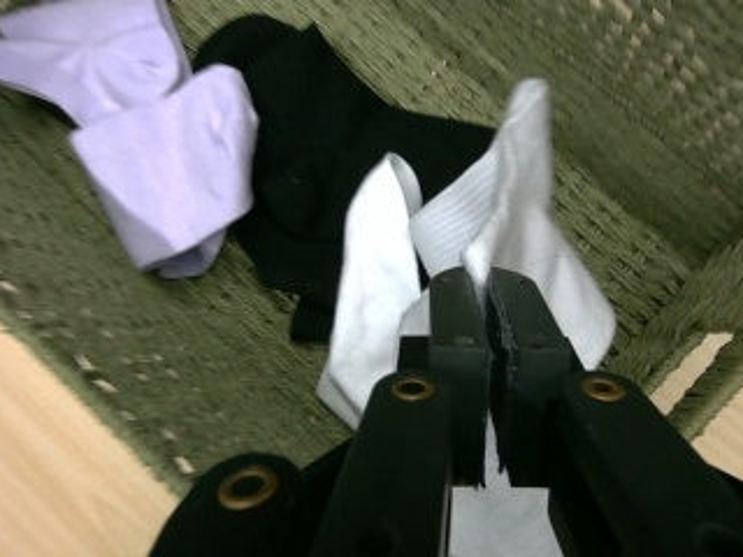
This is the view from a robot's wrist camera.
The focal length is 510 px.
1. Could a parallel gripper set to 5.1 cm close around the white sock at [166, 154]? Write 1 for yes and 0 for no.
0
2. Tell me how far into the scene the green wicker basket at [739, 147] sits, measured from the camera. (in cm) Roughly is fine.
About 24 cm.
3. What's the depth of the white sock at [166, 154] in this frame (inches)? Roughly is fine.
It's about 10 in away.
